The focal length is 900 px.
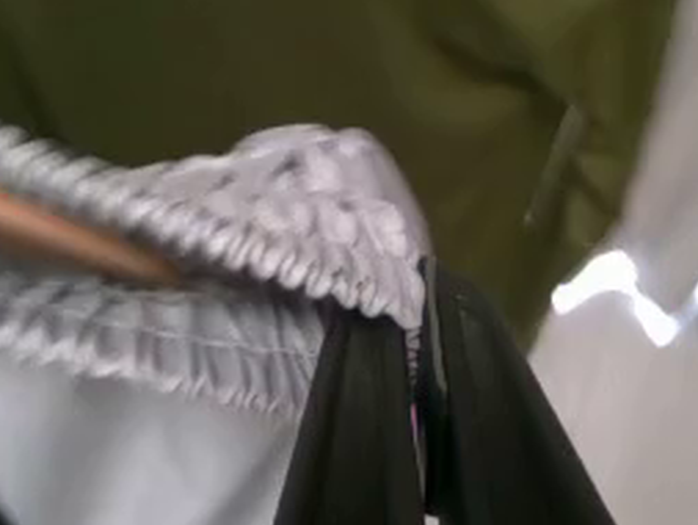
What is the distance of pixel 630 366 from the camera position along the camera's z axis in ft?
4.659

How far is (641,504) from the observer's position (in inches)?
49.94

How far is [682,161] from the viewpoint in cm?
128.0

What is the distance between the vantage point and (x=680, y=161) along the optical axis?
4.210ft

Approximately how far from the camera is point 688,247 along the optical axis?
4.571 feet
